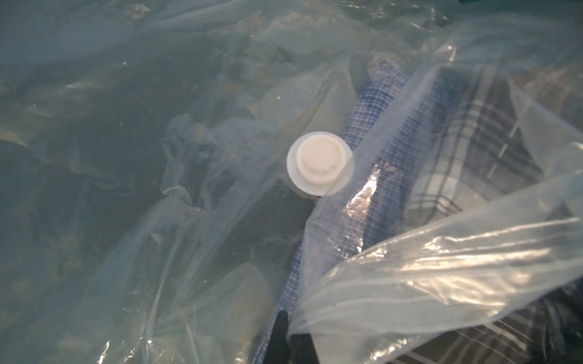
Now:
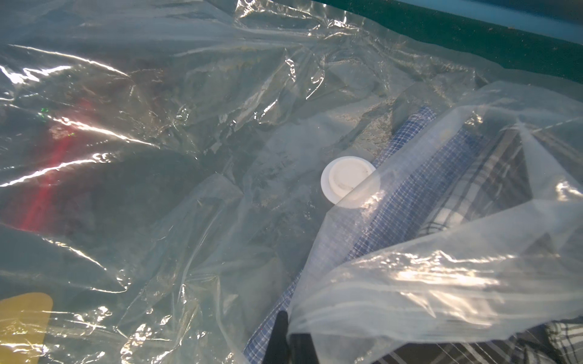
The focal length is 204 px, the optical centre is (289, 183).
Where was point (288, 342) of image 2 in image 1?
on the gripper
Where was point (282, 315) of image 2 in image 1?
on the gripper
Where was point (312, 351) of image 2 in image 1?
on the gripper
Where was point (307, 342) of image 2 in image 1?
on the gripper
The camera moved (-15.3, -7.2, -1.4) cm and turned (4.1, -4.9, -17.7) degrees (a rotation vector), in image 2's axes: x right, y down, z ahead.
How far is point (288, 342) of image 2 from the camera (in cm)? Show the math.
Same point in image 1: it moves with the camera, so can't triangulate
Depth ≈ 7.2 cm
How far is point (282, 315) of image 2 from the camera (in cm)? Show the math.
Same point in image 1: it moves with the camera, so can't triangulate
Depth ≈ 8.4 cm
